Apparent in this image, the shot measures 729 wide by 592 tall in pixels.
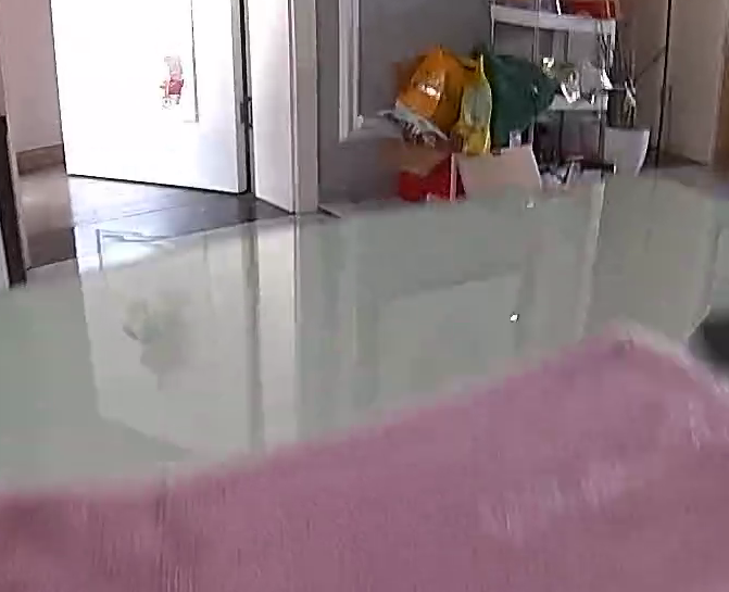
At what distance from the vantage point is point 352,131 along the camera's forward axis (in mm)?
2326

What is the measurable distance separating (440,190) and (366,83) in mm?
373

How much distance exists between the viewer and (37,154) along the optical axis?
2.848m

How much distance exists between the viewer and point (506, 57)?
2.348 metres

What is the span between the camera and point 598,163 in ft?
8.783

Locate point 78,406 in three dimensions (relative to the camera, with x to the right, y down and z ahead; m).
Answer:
(-0.121, 0.045, 0.329)

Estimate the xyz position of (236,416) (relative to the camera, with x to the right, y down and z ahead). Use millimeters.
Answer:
(-52, 49, 329)

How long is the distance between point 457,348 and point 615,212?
30.7 centimetres

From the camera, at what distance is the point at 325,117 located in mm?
2271

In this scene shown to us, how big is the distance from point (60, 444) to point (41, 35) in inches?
107.06

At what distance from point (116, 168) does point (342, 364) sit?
8.264 feet

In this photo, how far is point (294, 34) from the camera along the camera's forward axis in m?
2.150

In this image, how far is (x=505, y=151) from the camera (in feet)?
7.583

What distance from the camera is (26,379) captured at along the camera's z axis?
34.9 centimetres

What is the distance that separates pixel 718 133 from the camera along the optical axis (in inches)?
128.25

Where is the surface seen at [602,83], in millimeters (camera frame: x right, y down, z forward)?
(790, -723, 2568)

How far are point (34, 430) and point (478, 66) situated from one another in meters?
2.129

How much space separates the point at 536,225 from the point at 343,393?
0.976 feet
